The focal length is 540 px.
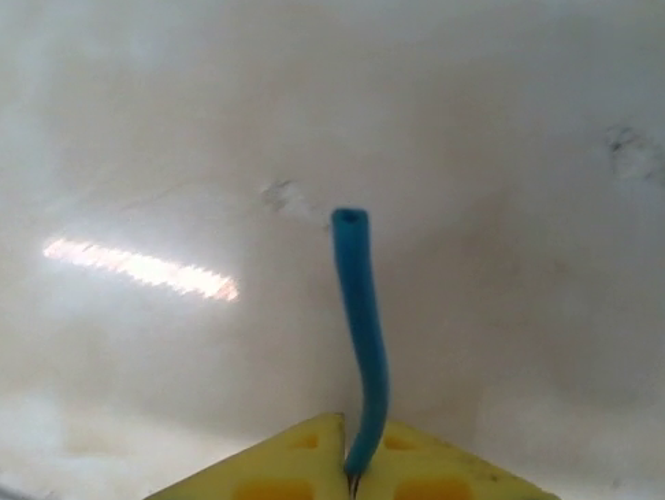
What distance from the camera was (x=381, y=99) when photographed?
7.8cm

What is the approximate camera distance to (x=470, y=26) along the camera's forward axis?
0.242 ft

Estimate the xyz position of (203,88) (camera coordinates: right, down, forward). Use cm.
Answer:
(-1.9, -2.4, 8.0)

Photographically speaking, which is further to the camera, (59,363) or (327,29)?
(59,363)

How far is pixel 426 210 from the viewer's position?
83 mm

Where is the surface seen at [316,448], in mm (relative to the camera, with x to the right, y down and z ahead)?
(-2, 29, 79)

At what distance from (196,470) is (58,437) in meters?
0.027

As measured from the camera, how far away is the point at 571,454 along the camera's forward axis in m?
0.096

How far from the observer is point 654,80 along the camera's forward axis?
74 mm

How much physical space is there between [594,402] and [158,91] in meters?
0.088

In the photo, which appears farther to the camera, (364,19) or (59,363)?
(59,363)

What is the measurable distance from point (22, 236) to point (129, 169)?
0.91 inches

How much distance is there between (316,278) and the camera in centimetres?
8.9

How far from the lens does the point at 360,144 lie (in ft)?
0.265

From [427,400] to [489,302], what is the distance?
2.1 cm

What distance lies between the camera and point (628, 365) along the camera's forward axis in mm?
89

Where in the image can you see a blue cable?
(361, 318)
